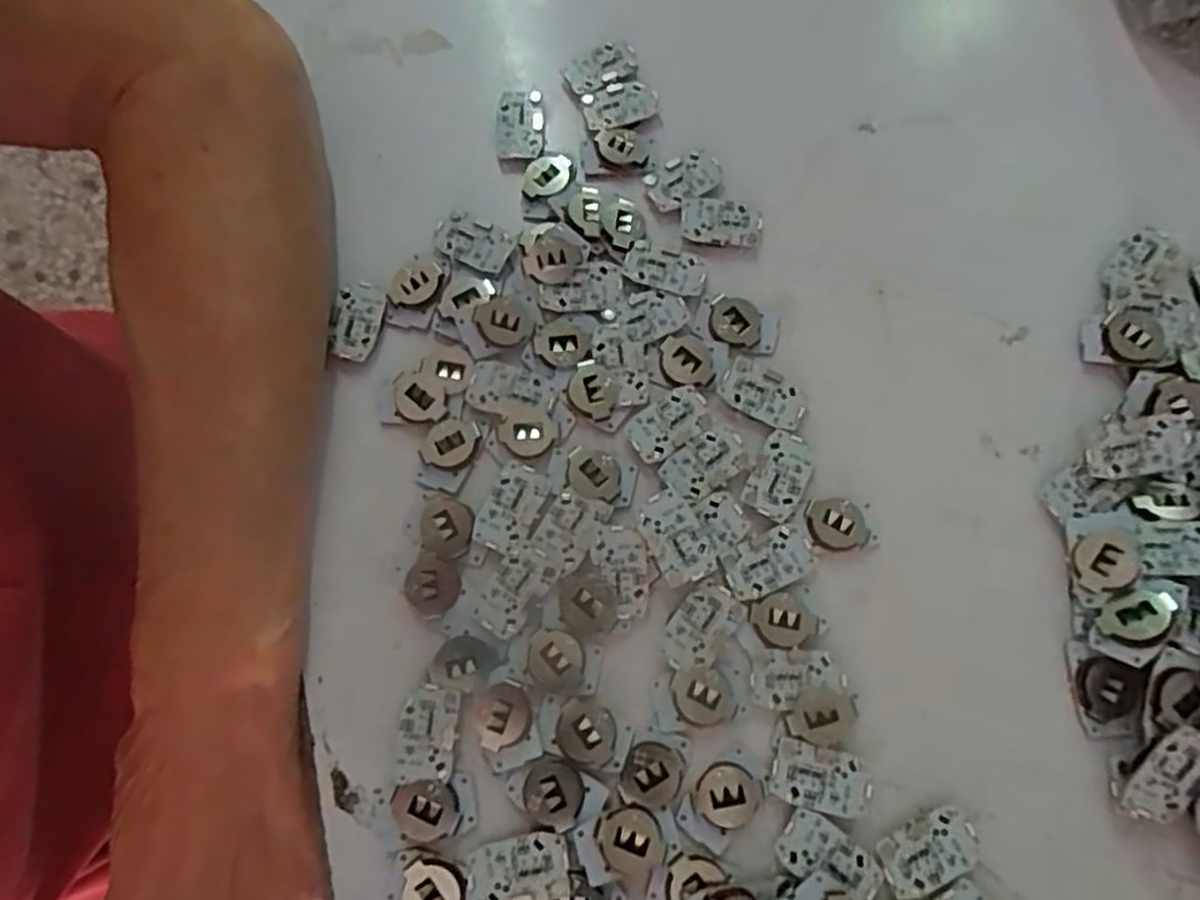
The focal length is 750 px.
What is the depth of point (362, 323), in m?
0.27
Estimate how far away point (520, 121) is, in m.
0.29
